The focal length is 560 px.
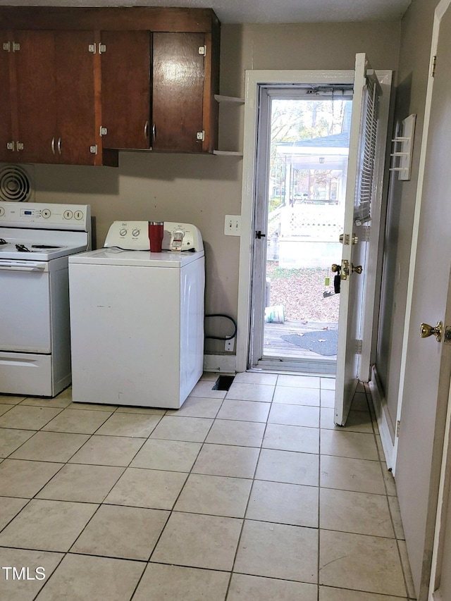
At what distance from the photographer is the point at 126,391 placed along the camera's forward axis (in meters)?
3.28

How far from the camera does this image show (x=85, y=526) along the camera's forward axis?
83.1 inches

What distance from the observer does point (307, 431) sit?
3021mm

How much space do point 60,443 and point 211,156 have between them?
2.07 metres

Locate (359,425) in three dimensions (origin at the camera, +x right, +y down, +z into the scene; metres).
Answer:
(0.75, 0.70, 3.14)

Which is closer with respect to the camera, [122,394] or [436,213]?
[436,213]

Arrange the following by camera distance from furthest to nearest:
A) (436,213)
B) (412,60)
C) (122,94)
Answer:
(122,94)
(412,60)
(436,213)

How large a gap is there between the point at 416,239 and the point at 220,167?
185 cm

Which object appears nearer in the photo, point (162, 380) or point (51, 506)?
point (51, 506)

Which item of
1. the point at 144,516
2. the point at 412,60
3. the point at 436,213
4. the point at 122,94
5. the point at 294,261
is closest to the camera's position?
the point at 436,213

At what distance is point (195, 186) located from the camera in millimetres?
3805

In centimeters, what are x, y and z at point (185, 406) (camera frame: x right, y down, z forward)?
(-24, 63, 332)

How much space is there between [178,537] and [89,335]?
1500mm

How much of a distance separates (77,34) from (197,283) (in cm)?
168

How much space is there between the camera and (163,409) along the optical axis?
328cm

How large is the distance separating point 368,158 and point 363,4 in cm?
86

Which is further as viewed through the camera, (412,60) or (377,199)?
(377,199)

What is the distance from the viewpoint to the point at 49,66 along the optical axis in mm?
3465

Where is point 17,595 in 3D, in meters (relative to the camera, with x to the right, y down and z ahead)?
(-0.65, 0.92, 1.76)

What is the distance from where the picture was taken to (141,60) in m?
3.38

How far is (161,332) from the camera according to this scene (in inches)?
125

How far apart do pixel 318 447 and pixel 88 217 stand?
2.12m

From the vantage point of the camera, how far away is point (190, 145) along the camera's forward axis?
11.3 ft
